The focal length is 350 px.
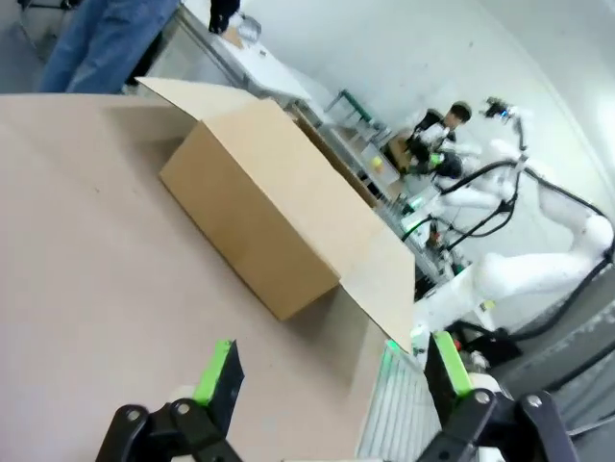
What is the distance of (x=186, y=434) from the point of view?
81mm

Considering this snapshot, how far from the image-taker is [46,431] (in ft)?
0.538

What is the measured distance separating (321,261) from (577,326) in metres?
3.453

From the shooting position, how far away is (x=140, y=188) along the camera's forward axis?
38.9 cm

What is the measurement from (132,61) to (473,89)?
282.6 cm

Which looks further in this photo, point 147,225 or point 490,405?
point 147,225

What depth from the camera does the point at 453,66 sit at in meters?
2.720

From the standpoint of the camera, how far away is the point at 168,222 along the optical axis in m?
0.393

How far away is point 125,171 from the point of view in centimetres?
38.3

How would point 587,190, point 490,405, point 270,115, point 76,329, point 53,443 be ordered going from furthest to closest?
1. point 587,190
2. point 270,115
3. point 76,329
4. point 53,443
5. point 490,405

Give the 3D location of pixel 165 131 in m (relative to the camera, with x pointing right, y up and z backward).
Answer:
(-0.222, 0.164, -0.500)

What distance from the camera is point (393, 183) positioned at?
2.175 metres

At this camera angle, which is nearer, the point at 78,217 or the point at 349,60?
the point at 78,217

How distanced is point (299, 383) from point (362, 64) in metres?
3.216

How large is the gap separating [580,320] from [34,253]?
12.241 feet

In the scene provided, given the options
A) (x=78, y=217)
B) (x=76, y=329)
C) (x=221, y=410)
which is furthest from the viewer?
(x=78, y=217)

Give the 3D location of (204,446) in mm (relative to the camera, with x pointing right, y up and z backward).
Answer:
(-27, -55, -77)

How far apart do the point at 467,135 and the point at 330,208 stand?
2.954 m

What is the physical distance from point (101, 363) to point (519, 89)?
3.421 meters

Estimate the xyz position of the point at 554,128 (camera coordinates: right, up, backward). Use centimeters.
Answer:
(226.6, 98.6, -252.2)

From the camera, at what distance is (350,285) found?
415 mm

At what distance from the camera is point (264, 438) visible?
0.989 feet

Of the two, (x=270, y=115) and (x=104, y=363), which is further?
(x=270, y=115)
